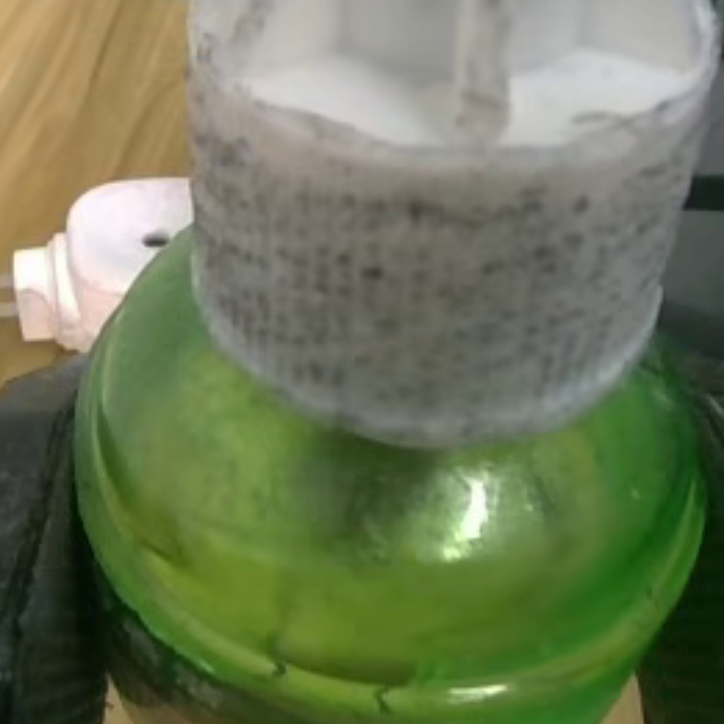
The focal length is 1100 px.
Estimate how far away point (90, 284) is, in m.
0.33
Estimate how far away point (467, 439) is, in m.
0.06
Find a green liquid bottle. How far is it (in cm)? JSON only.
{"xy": [373, 639], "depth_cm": 6.1}
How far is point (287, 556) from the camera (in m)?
0.06
